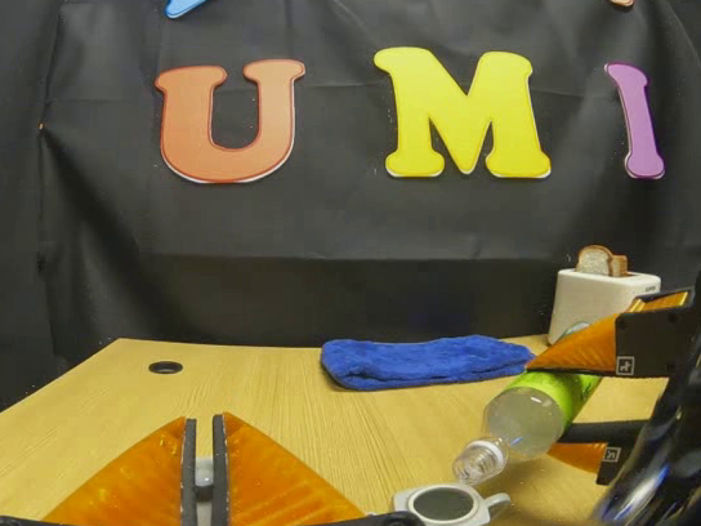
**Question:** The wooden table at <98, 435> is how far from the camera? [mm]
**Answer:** It's roughly 341 mm from the lens.

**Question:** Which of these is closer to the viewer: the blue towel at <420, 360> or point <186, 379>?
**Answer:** Point <186, 379>.

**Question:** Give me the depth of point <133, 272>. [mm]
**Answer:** It's roughly 763 mm from the lens.

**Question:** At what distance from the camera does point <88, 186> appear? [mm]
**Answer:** Close to 723 mm.

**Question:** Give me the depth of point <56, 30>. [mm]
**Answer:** 690 mm.

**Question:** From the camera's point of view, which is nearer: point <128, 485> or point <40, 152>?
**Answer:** Pretty sure it's point <128, 485>.

